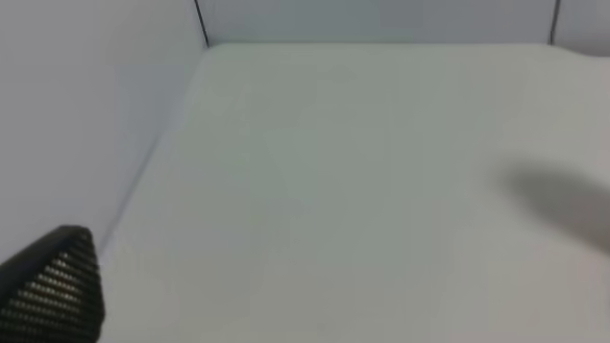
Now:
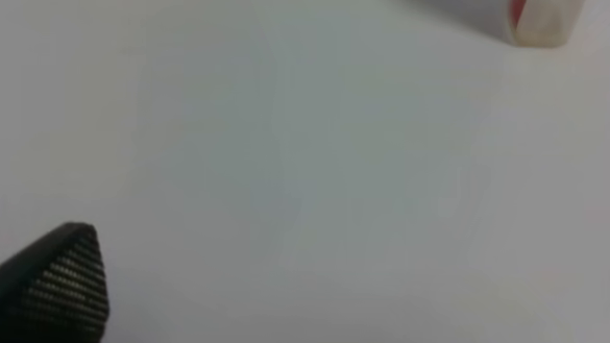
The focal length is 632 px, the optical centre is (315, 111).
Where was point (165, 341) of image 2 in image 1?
out of view
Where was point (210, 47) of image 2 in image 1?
[357, 253]
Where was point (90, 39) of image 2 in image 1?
[256, 238]
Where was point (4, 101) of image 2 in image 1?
[184, 292]
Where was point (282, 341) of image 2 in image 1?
out of view
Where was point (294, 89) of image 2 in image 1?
[433, 302]
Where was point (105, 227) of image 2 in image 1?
out of view
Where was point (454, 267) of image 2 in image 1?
out of view
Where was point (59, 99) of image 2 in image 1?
[228, 294]
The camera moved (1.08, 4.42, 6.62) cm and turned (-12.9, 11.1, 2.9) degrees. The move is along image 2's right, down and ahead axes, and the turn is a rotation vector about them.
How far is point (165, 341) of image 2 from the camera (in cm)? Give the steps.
Same point in image 1: out of view, so can't triangulate
Depth ≈ 32.5 cm
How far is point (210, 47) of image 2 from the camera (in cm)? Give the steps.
Same point in image 1: (357, 253)
Lens distortion: small
With the camera's turn undone = (357, 253) rotated by (12.9, -11.1, -2.9) degrees = (238, 109)
Disparity in y = 109 − 47 = 62 px
Pixels from centre = 109 − 111 = -2 px
Depth = (focal length × move down − pixels from centre × move ahead) / disparity = (632 × 4.42 − (-2) × 6.62) / 62 = (2793.44 − (-13.24)) / 62 = 2806.68 / 62 = 45.3 cm
